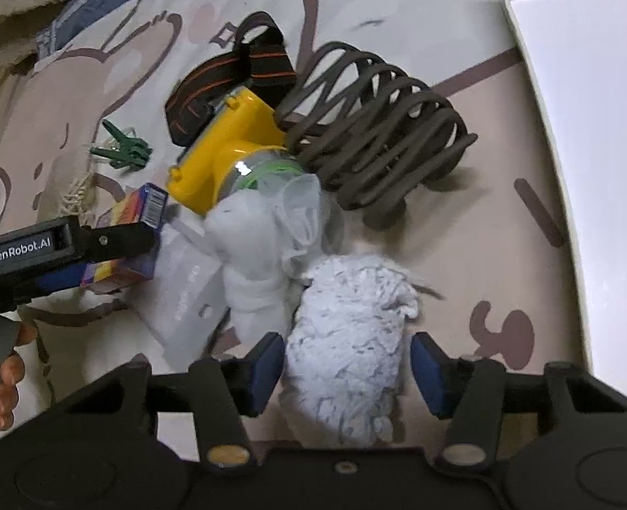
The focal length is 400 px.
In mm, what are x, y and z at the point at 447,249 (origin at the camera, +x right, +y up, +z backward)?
(59, 2, -171)

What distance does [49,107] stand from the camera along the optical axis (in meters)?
0.429

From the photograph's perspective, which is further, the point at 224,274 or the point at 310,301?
the point at 224,274

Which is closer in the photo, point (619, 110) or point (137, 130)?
point (619, 110)

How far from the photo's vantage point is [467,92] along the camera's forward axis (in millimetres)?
185

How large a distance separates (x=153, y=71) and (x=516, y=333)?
369mm

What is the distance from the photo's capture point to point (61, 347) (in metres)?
0.295

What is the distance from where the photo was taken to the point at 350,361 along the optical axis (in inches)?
5.30

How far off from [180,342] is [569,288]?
0.194m

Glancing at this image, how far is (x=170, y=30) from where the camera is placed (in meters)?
0.341

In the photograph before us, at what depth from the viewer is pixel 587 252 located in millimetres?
140

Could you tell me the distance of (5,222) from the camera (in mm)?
394

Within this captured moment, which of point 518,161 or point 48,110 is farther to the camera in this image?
point 48,110

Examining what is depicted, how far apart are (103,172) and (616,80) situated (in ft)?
1.309

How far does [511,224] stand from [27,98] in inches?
24.80

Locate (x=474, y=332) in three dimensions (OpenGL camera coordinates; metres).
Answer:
(0.067, -0.033, -0.156)

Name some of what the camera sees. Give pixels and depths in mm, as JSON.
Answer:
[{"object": "fluffy white cloth", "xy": [346, 353], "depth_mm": 137}]

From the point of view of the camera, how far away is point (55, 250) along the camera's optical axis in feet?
0.513
